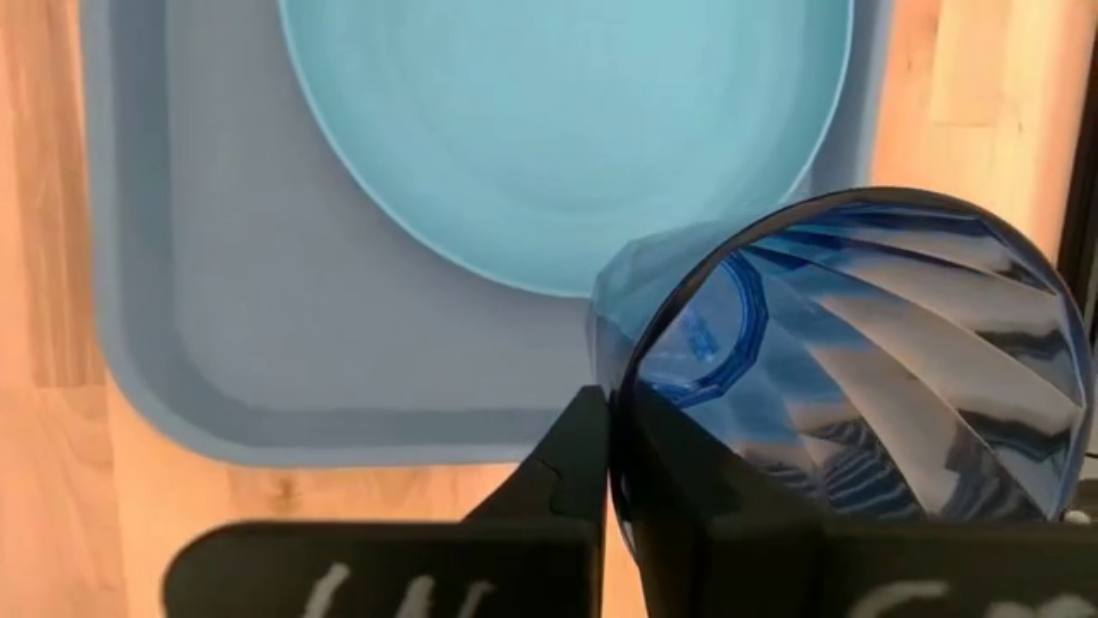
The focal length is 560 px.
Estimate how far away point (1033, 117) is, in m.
0.326
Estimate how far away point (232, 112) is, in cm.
23.8
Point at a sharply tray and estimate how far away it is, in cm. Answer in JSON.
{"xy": [311, 349], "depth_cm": 26.1}
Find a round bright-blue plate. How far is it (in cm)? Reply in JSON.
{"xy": [551, 127], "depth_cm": 26.4}
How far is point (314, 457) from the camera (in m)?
0.270
